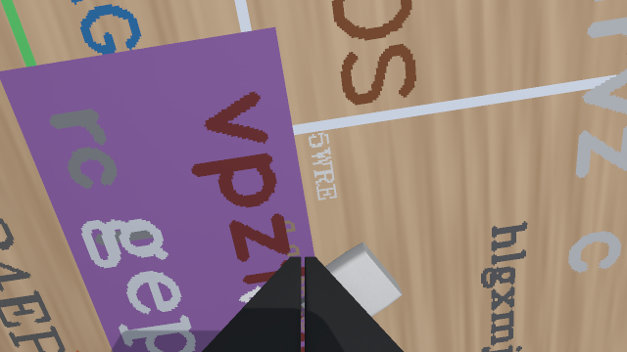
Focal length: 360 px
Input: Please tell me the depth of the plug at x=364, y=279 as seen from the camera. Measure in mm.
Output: Maybe 108 millimeters.
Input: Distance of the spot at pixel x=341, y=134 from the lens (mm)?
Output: 102 millimeters or so.
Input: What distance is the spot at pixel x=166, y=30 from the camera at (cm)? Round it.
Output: 9 centimeters.
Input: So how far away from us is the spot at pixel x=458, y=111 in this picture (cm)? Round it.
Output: Roughly 10 centimeters.
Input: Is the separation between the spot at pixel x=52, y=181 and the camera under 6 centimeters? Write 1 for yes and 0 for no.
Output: 0
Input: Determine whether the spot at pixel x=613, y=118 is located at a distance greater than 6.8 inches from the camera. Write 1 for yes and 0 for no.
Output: 0
